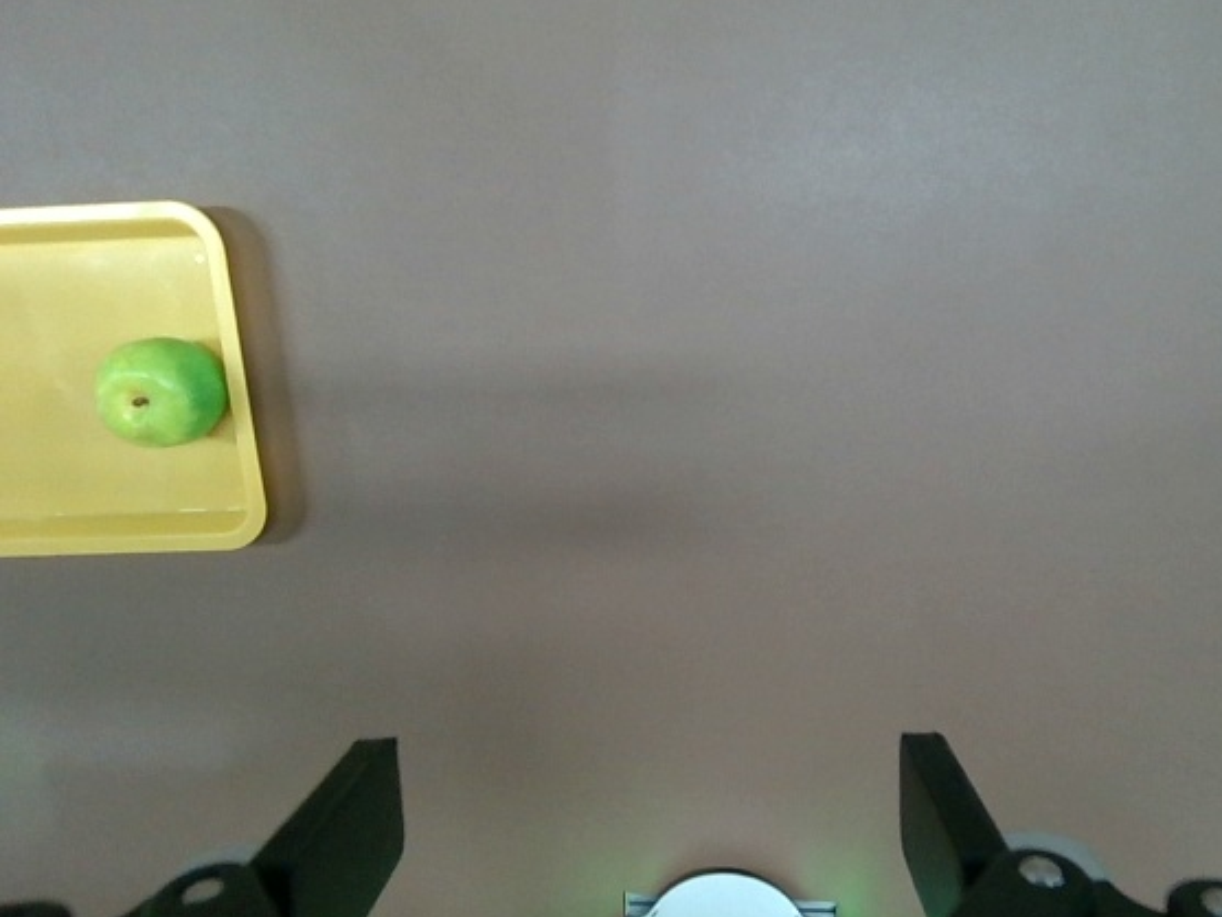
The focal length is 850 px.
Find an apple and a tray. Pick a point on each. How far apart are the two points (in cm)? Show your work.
Apple: at (161, 389), depth ~ 59.6 cm
Tray: at (130, 518), depth ~ 68.8 cm
Gap in the image plane ~ 13.2 cm
Depth gap = 68.8 - 59.6 = 9.2 cm
Total distance = sqrt(gap in the image plane**2 + depth gap**2) = sqrt(13.2**2 + 9.2**2) = 16.1 cm
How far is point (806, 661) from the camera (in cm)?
69.1
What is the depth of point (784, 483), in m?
0.657
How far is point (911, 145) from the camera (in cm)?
59.4
